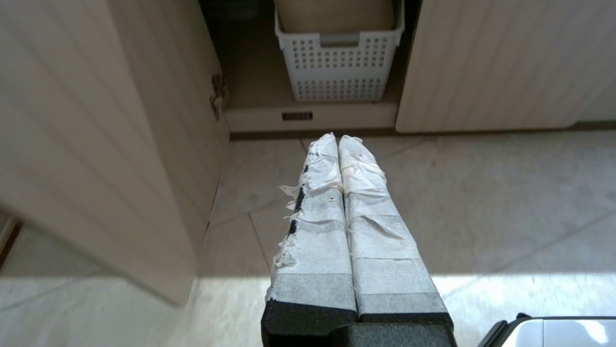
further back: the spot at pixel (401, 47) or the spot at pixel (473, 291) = spot at pixel (401, 47)
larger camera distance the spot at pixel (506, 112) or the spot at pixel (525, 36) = spot at pixel (506, 112)
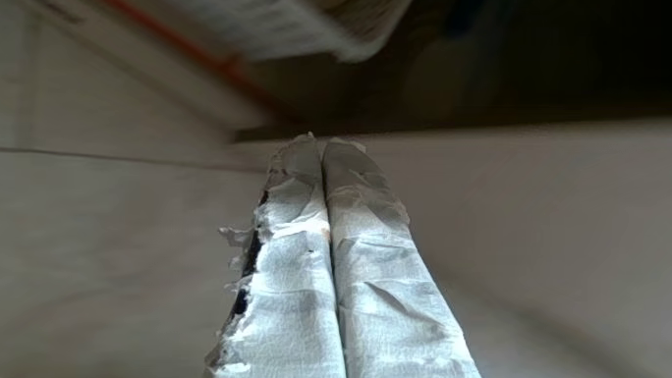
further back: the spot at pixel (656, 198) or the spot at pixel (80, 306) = spot at pixel (80, 306)
